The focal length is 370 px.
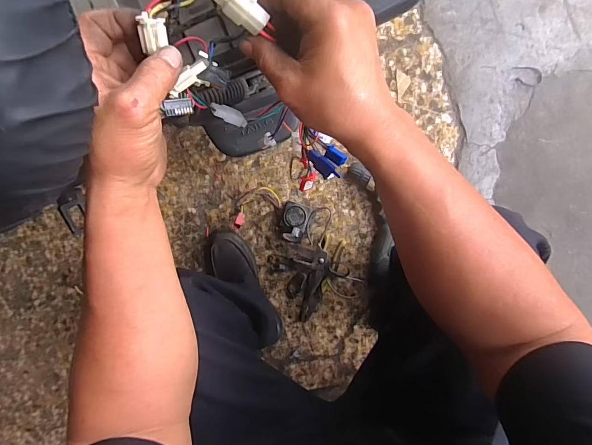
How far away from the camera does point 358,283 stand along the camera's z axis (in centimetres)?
78.3

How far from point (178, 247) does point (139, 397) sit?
539 mm

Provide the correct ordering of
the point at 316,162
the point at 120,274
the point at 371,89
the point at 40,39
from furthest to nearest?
the point at 316,162 → the point at 120,274 → the point at 371,89 → the point at 40,39

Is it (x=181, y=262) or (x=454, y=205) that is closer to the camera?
(x=454, y=205)

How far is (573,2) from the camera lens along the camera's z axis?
30.69 inches

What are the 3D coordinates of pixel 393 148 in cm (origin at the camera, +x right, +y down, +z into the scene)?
(6.9, -5.2, 26.0)

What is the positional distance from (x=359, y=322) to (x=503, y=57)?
24.89 inches

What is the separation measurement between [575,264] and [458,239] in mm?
704

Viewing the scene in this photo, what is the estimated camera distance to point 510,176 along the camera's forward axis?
0.775m

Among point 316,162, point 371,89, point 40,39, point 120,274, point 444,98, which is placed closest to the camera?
point 40,39

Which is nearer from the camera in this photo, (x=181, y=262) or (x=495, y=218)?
(x=495, y=218)

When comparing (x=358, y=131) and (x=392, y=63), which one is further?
(x=392, y=63)

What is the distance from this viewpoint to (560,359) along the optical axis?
25.1 centimetres

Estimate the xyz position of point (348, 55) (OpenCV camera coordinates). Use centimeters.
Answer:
(3.4, -10.9, 23.9)

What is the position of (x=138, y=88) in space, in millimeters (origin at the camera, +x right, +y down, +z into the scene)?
(-102, -86, 238)

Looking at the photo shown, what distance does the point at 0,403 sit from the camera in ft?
2.707

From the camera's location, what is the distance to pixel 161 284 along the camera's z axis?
30.2 centimetres

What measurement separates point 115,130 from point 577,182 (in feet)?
2.969

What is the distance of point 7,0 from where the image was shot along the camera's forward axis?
165mm

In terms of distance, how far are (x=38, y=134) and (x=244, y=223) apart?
609 millimetres

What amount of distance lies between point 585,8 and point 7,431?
1571mm

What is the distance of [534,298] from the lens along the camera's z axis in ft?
0.873

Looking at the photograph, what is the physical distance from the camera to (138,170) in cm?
26.1
